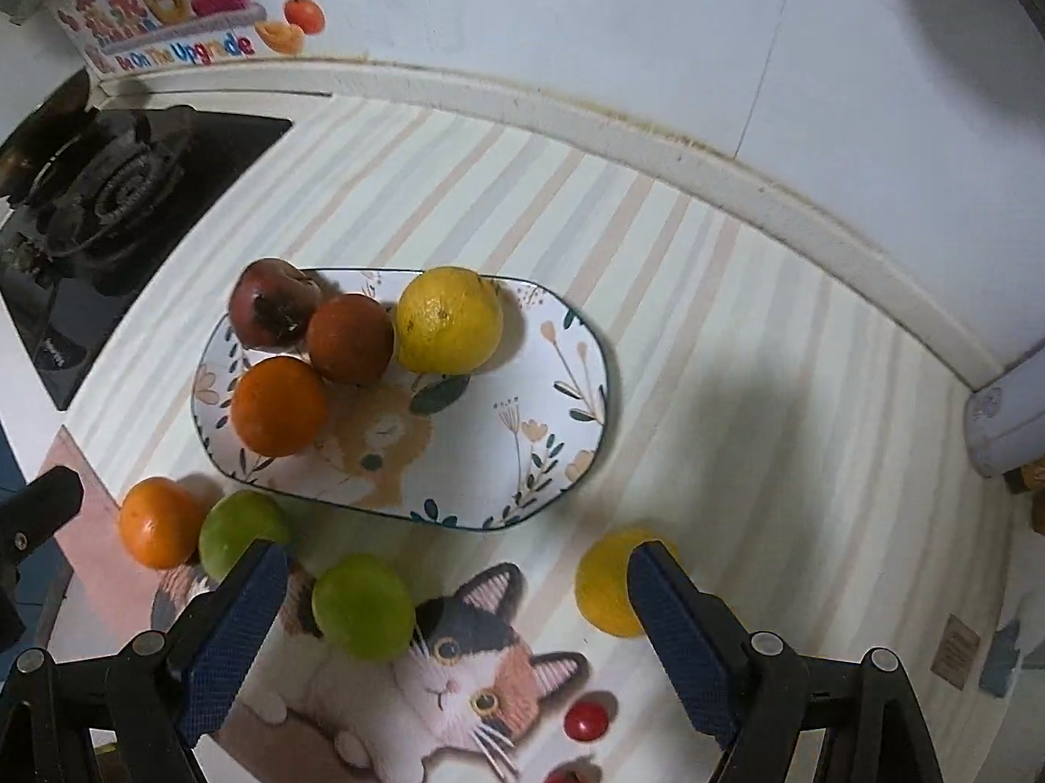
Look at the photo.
Q1. Out of the gas hob near 102,183 and the floral oval plate near 535,426, which one is the farther away?
A1. gas hob

Q2. Out of the small lemon near 615,597 and the dark red pomegranate near 273,304, which one is the farther away?
A2. dark red pomegranate

Q3. What's the camera depth reading for the big lemon near 449,321, in m?
A3. 0.245

Q4. Estimate the big lemon near 449,321's real width, not how big it looks in the image. In m, please.
A4. 0.062

Q5. In three-dimensional space, how far apart are the big lemon near 449,321 and the dark red pomegranate near 273,304, in m?
A5. 0.112

